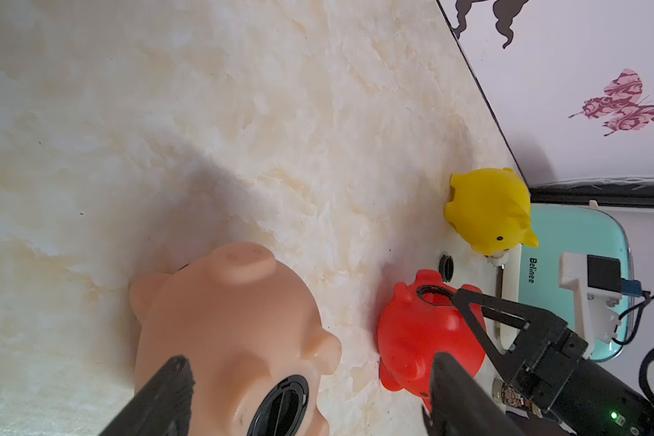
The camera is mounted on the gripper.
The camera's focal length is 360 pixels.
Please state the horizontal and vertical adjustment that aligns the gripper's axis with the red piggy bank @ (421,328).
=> 116 mm right / 203 mm down
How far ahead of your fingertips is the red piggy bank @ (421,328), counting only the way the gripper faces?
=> 193 mm
